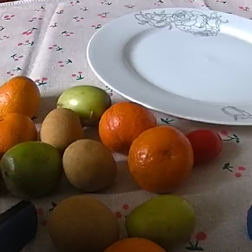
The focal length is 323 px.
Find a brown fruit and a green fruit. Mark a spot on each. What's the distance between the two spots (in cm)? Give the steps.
Brown fruit: at (84, 226), depth: about 12.9 cm
Green fruit: at (161, 221), depth: about 13.3 cm
Gap across the image: about 3.2 cm
Depth gap = 13.3 - 12.9 = 0.4 cm
Straight-line distance = sqrt(gap across the image^2 + depth gap^2) = sqrt(3.2^2 + 0.4^2) = 3.2 cm
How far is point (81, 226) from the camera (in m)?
0.13
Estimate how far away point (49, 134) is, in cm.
17.6
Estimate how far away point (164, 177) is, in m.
0.15
